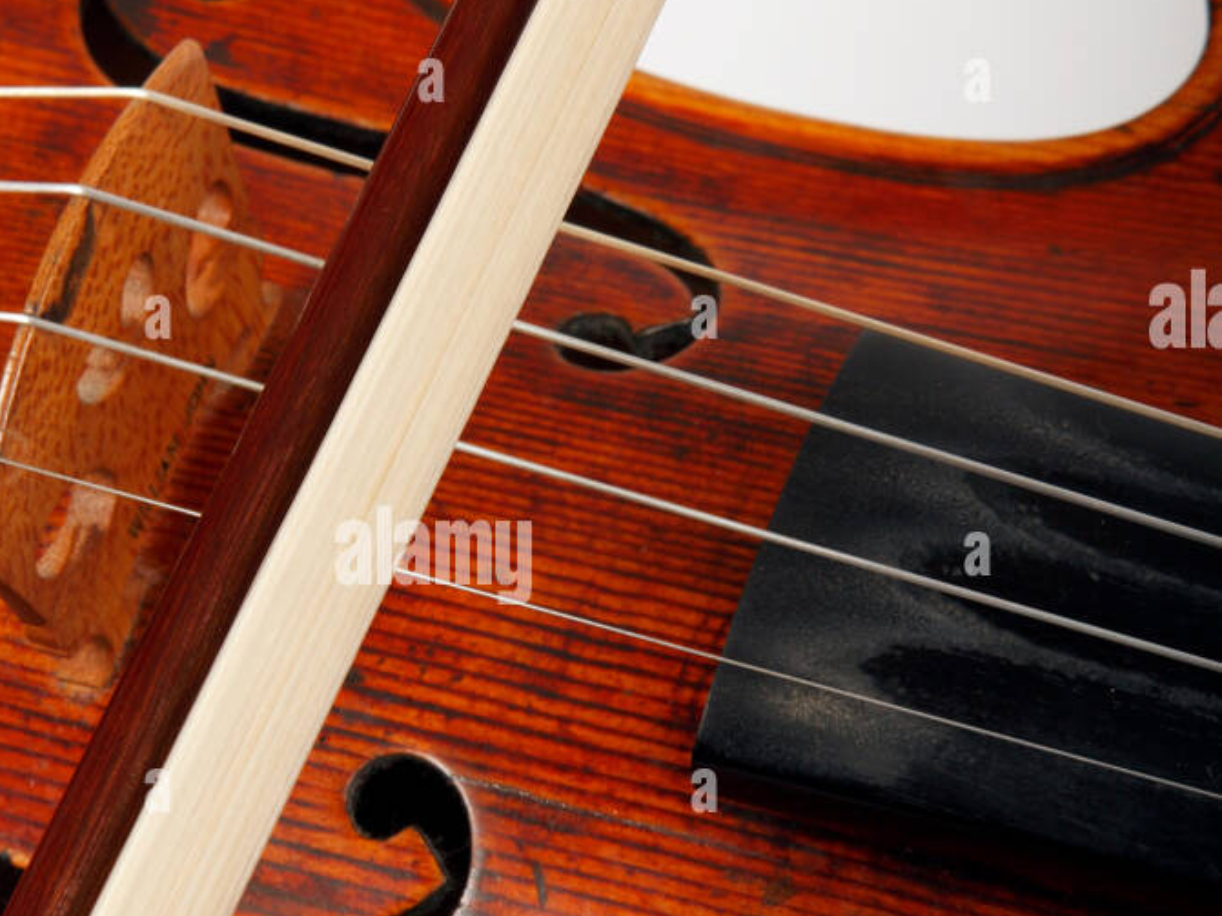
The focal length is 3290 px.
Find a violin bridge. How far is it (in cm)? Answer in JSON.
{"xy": [110, 386], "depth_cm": 20.9}
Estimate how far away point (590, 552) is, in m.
0.211
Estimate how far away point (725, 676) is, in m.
0.202
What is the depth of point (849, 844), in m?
0.202
